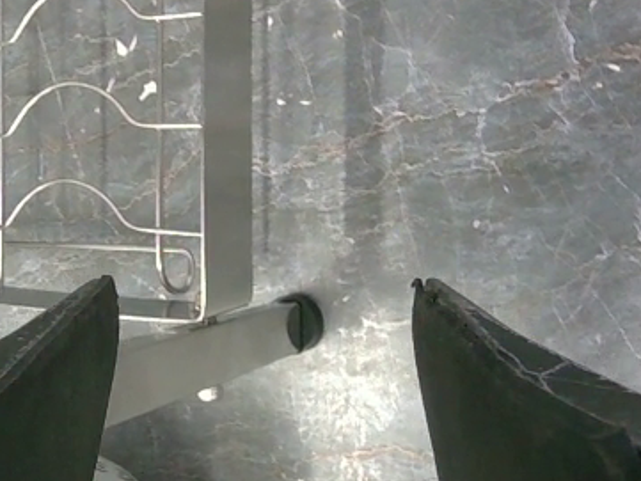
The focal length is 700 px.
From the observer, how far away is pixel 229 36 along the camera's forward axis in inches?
8.43

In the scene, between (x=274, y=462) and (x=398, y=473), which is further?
(x=274, y=462)

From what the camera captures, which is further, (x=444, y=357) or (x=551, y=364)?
(x=444, y=357)

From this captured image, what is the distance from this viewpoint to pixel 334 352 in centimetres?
27.3

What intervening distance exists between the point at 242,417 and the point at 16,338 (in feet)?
0.639

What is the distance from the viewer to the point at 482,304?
0.817 feet

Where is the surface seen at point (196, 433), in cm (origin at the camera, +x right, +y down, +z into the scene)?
(-5.5, 8.5, 30.2)

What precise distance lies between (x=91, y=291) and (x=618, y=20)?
0.611 feet

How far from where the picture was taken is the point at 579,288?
23.6 cm

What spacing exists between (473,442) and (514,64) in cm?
16.3

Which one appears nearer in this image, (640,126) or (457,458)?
(457,458)

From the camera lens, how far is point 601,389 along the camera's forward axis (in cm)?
9.2

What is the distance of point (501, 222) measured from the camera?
244mm

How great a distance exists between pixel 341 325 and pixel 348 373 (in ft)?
0.062

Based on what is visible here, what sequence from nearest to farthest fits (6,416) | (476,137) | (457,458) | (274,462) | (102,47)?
(6,416) → (457,458) → (476,137) → (274,462) → (102,47)

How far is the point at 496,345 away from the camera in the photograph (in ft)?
0.353

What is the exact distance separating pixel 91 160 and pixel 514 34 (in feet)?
0.628

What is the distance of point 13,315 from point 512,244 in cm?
24.5

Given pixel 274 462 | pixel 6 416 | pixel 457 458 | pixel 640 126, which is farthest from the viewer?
pixel 274 462

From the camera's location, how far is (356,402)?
0.271 metres

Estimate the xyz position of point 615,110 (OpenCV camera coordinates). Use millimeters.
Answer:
(94, -42, 228)

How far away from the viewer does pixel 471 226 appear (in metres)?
0.249

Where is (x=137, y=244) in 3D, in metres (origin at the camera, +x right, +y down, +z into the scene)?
(-0.082, 0.002, 0.308)
